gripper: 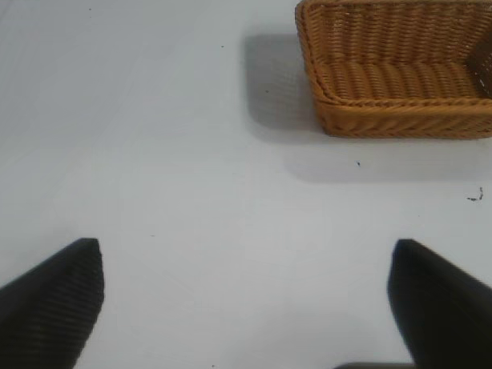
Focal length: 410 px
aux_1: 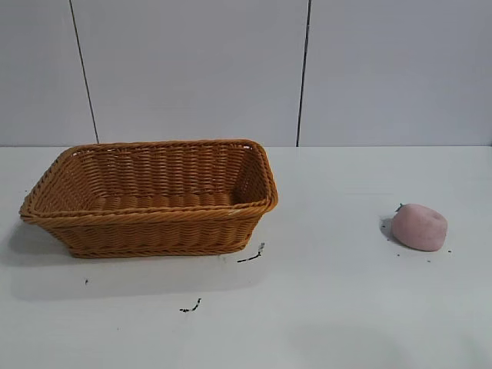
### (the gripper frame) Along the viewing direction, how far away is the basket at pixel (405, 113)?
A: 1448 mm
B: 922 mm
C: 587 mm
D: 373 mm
D: 373 mm

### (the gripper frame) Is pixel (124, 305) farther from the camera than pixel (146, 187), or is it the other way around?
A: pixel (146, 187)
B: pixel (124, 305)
A: pixel (146, 187)

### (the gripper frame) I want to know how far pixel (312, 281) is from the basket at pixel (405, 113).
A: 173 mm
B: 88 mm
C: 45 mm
A: 173 mm

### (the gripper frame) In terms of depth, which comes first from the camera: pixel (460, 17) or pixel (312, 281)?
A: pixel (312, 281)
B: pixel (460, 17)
A: pixel (312, 281)

